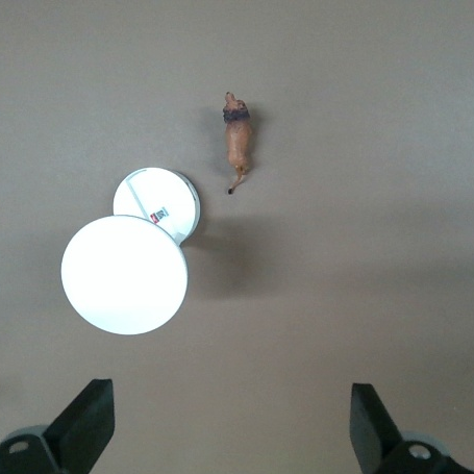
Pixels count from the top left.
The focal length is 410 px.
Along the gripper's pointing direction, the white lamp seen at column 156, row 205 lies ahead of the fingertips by 41.4 centimetres.
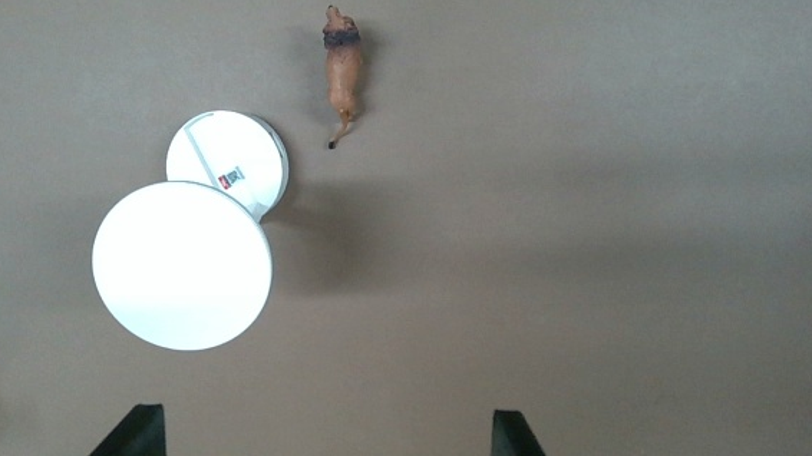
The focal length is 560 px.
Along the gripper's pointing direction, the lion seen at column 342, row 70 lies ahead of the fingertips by 35.6 centimetres.
